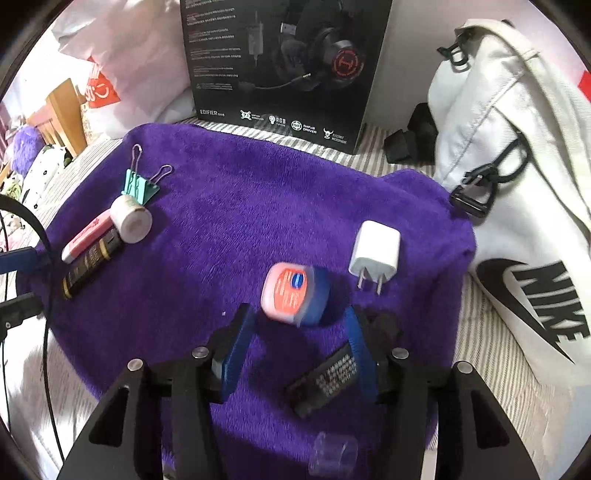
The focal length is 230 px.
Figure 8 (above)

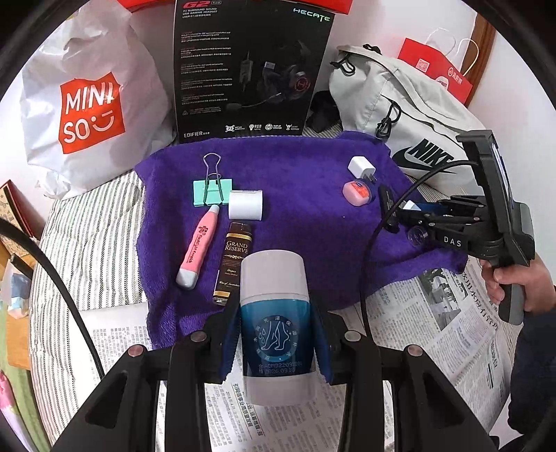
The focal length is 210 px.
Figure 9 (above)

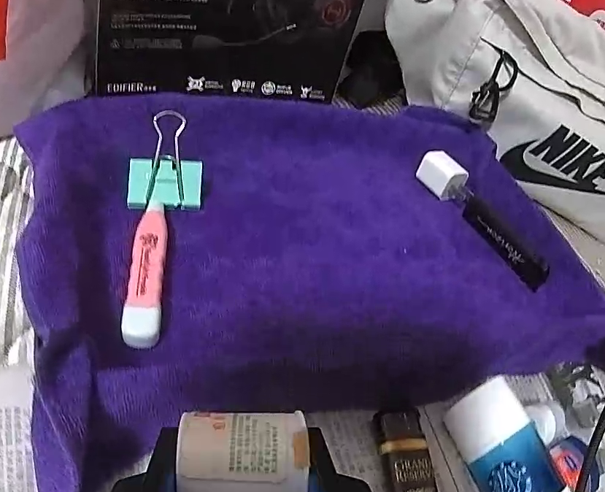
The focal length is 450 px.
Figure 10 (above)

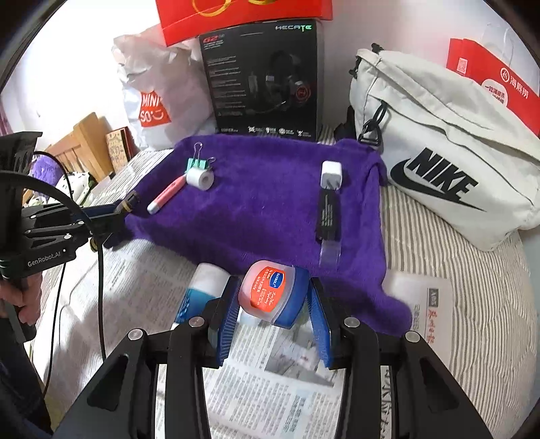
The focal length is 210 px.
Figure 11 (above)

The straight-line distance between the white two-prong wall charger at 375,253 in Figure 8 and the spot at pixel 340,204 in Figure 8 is 5 centimeters.
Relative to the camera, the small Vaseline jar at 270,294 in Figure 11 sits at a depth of 11 centimeters.
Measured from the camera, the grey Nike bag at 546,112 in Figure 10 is 35 centimeters away.
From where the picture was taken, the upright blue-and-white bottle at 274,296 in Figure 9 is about 9 centimeters away.
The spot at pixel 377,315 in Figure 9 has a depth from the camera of 18 centimeters.
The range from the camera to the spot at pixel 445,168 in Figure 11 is 18 centimeters.
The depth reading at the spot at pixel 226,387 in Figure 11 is 14 centimeters.
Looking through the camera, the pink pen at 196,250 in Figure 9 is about 17 centimeters away.
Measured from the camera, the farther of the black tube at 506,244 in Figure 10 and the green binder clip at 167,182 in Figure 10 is the black tube.
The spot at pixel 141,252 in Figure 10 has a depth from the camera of 20 centimeters.
